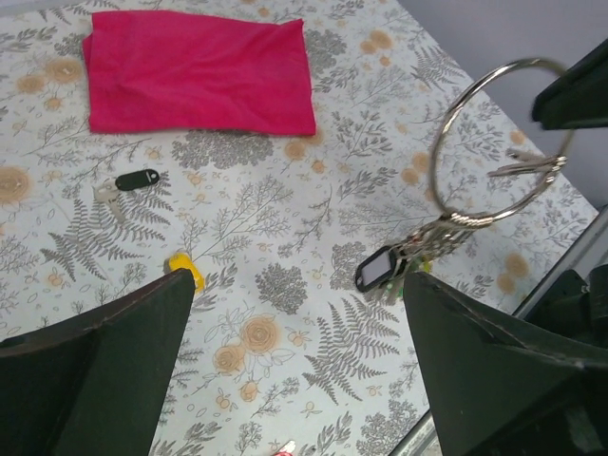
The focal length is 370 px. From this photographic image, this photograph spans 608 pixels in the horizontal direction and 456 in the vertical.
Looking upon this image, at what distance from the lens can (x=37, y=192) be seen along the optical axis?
1.294 ft

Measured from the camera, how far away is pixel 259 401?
14.64 inches

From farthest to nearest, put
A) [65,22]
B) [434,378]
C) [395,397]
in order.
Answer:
[65,22], [395,397], [434,378]

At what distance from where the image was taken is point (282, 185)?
0.482m

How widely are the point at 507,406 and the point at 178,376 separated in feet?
1.139

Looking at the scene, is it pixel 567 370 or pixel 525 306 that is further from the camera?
pixel 525 306

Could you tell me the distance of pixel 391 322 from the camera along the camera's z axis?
44.7 cm

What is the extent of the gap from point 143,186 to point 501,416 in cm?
43.0

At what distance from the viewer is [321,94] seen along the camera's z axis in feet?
1.859

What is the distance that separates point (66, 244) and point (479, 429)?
16.32 inches

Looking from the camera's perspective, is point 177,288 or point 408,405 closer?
point 177,288

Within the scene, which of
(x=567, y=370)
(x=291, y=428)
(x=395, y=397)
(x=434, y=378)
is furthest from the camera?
(x=395, y=397)

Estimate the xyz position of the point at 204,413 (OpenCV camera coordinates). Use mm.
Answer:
(-98, 175, 354)

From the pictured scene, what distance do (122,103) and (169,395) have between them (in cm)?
33.9

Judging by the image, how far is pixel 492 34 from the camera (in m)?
0.677

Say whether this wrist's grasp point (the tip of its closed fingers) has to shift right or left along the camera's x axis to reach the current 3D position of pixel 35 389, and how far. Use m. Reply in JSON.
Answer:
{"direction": "left", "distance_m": 0.043}

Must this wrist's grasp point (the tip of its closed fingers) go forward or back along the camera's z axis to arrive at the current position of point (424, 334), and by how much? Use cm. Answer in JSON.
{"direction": "back", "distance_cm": 2.0}

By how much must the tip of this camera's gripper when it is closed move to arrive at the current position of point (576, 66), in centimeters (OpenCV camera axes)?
(12.9, -9.6, 2.1)

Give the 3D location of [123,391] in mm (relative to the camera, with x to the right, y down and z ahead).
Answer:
(-47, 41, 93)

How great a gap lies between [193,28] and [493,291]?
1.844 ft

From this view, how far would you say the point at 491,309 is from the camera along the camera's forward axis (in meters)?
0.102

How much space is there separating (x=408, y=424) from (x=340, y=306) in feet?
0.482

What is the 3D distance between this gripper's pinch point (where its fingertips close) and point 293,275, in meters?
0.289

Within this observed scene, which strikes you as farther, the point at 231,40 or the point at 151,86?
the point at 231,40

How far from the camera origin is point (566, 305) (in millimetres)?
471

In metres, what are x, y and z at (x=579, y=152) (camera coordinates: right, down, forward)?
(0.496, -0.146, 0.661)

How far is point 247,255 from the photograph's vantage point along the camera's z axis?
0.431 meters
